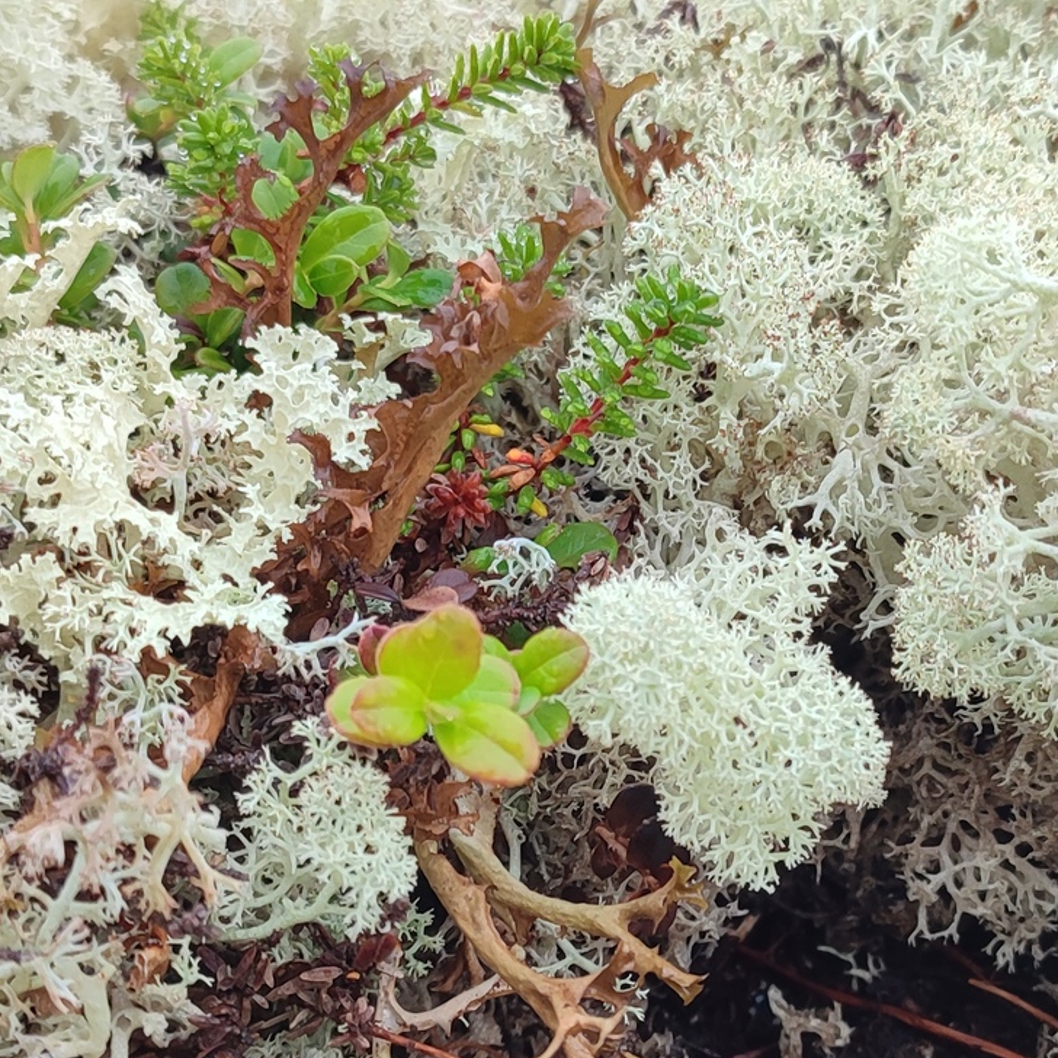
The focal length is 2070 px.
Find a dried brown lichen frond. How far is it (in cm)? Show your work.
Pixel: (436, 406)
Edges: (294, 593), (589, 189)
Apparent size = sqrt((589 - 294)^2 + (593 - 189)^2) = 500 px
Physical size ≈ 3.9 cm
Depth = focal length * physical size / apparent size = 2070 * 3.9 / 500 = 16.1 cm
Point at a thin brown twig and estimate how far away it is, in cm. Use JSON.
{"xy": [904, 1016], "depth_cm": 19.5}
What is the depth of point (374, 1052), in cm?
16.2
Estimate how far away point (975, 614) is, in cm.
17.0
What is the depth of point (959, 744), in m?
0.191
